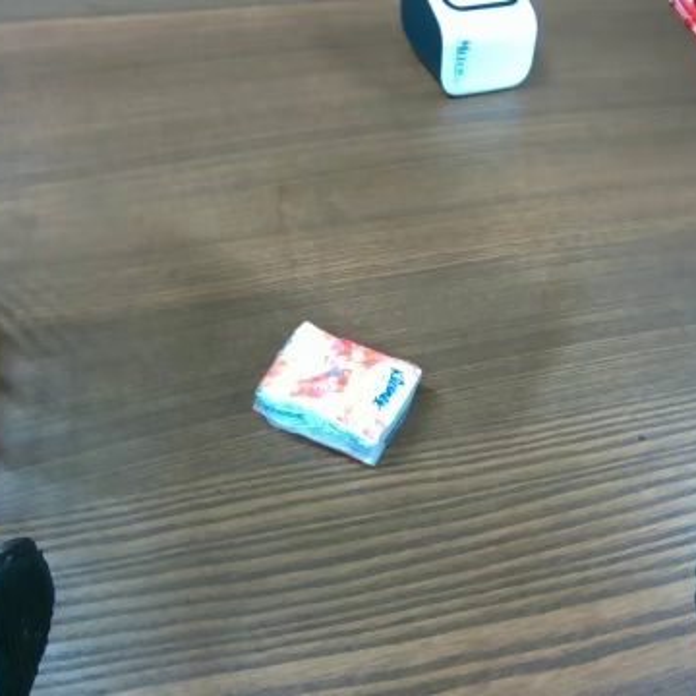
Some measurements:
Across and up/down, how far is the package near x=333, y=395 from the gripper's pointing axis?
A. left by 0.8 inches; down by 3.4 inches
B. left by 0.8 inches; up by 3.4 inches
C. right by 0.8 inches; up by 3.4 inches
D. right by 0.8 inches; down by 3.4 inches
A. left by 0.8 inches; down by 3.4 inches
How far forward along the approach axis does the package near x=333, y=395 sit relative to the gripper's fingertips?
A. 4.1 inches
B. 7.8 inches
B. 7.8 inches
